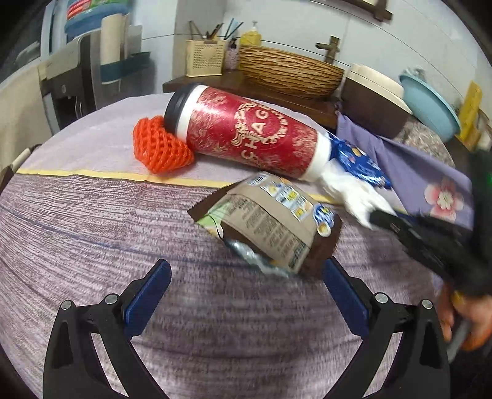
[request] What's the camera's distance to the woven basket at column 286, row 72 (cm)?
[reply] 43.0
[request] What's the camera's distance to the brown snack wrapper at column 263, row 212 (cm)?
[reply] 16.5
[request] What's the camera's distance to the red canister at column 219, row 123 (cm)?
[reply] 16.0
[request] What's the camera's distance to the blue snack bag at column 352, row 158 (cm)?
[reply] 24.5
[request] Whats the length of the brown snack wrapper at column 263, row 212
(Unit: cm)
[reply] 13.3
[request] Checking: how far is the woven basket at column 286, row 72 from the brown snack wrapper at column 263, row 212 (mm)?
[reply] 477
